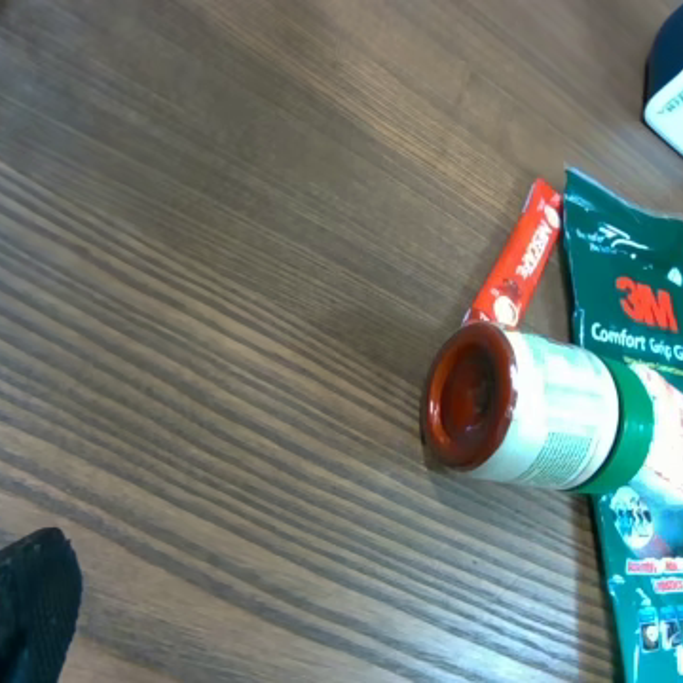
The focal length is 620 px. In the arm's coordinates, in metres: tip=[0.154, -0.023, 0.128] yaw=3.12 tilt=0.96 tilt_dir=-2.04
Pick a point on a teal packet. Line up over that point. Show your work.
Teal packet: pixel (630, 245)
Spot straight below the gripper: (170, 571)
Error right in the picture ≈ 0.258 m
Error up in the picture ≈ 0.202 m
Picture right, in the arm's axes = (cos(yaw), sin(yaw)) = (cos(3.12), sin(3.12)) = (-1.000, 0.022)
Picture up, in the arm's axes = (-sin(yaw), cos(yaw)) = (-0.022, -1.000)
Move = error right × picture right + error up × picture up = 0.258 × (-1.000, 0.022) + 0.202 × (-0.022, -1.000) = (-0.262, -0.196) m
New position = tip + move = (0.154, -0.023) + (-0.262, -0.196) = (-0.108, -0.219) m
Length of the move = √((-0.262)² + (-0.196)²) = 0.327 m
Lined up already (within 0.02 m)? 0.327 ≥ 0.02, so no
